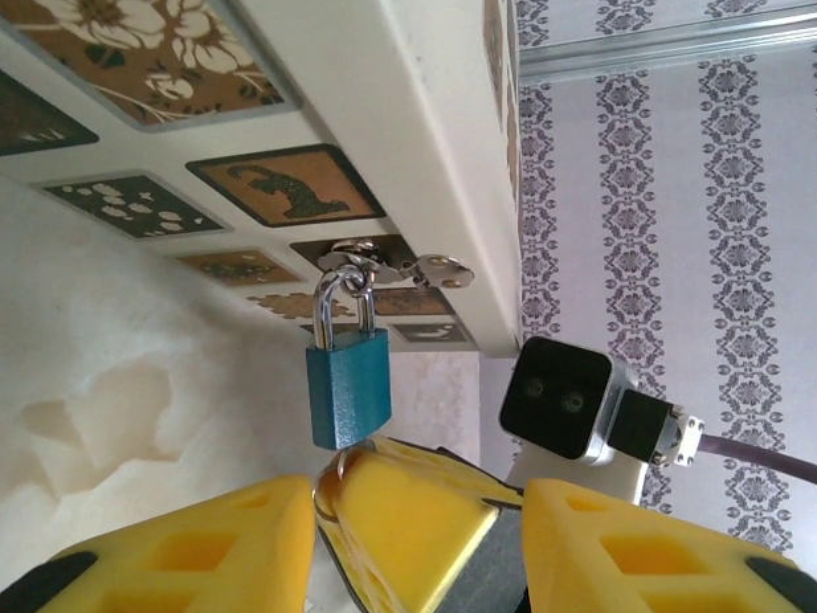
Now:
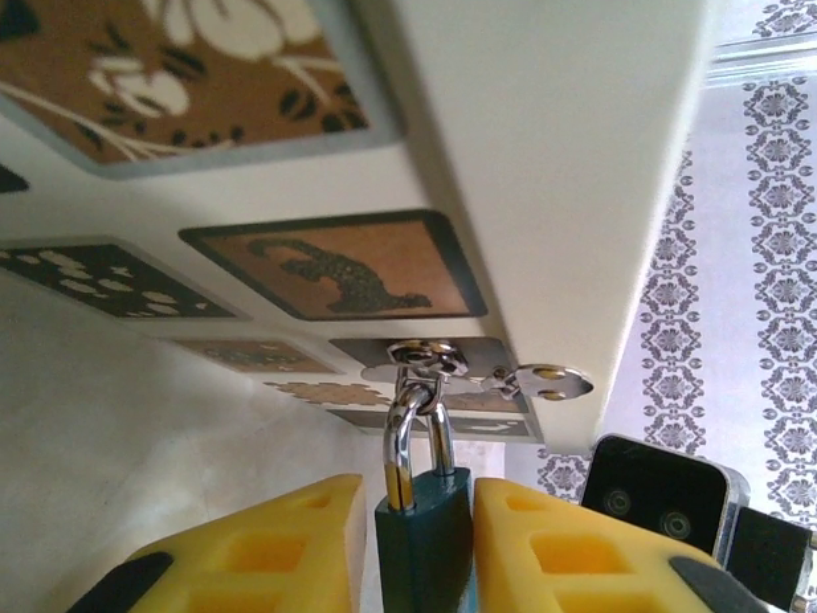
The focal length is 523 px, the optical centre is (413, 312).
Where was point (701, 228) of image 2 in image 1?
[660, 198]
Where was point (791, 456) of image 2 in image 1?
[742, 407]
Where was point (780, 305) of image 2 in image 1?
[733, 268]
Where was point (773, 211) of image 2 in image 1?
[726, 181]
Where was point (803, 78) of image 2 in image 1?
[752, 56]
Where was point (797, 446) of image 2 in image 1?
[748, 399]
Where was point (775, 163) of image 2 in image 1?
[727, 136]
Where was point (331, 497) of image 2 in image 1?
on the gripper
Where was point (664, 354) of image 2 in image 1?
[627, 317]
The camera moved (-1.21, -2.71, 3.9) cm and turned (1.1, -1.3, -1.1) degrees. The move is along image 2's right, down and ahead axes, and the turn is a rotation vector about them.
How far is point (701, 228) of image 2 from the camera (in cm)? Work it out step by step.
In image 1: (660, 198)
Lens distortion: small
With the camera's turn undone = (660, 198) rotated by (-1.1, 1.3, 1.1) degrees = (676, 212)
Parallax in x = 676 - 701 = -25 px
Pixels from centre = 676 - 413 = 263 px
Depth = (focal length × move right - pixels from centre × move ahead) / parallax = (523 × (-1.21) - 263 × 3.9) / (-25) = (-632.83 - 1025.7) / (-25) = -1658.53 / (-25) = 66.3 cm
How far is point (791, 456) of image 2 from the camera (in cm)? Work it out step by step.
In image 1: (742, 407)
Lens distortion: small
With the camera's turn undone = (742, 407) rotated by (-1.1, 1.3, 1.1) degrees = (758, 425)
Parallax in x = 758 - 791 = -33 px
Pixels from centre = 758 - 413 = 345 px
Depth = (focal length × move right - pixels from centre × move ahead) / parallax = (523 × (-1.21) - 345 × 3.9) / (-33) = (-632.83 - 1345.5) / (-33) = -1978.33 / (-33) = 59.9 cm
